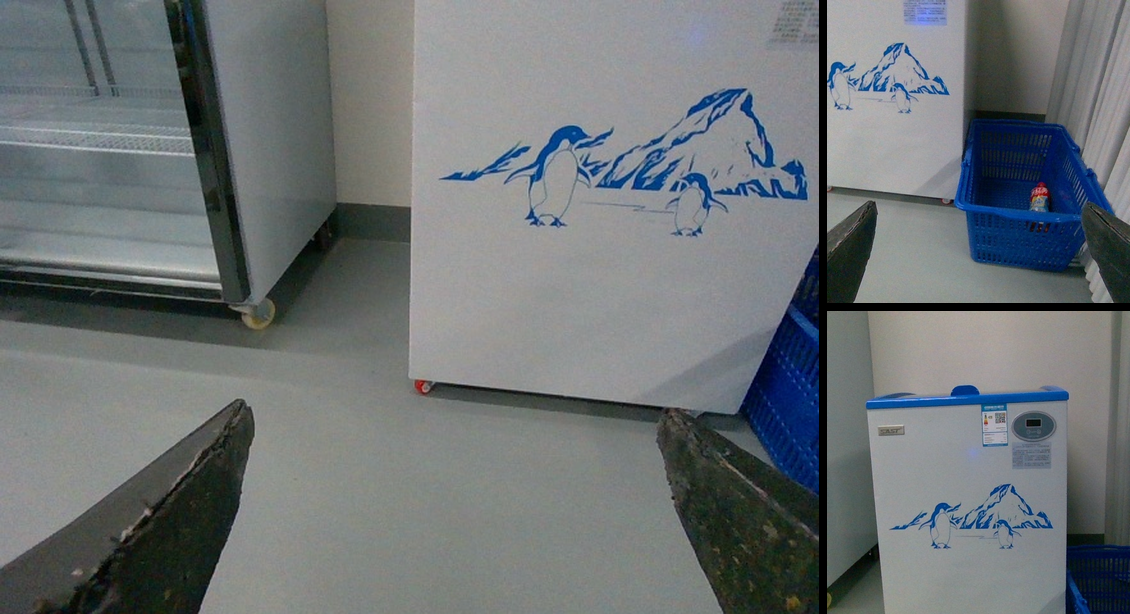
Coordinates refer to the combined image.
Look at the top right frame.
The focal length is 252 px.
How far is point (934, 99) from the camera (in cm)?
66.6
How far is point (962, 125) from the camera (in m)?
0.70
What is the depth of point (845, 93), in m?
0.68
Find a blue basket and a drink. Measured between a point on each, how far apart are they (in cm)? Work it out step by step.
Blue basket: pixel (1008, 234), depth: about 61.3 cm
Drink: pixel (1041, 197), depth: about 81.7 cm
Difference in the image plane: about 16.1 cm
Depth difference = 81.7 - 61.3 = 20.4 cm
Straight-line distance = sqrt(difference in the image plane^2 + depth difference^2) = sqrt(16.1^2 + 20.4^2) = 26.0 cm
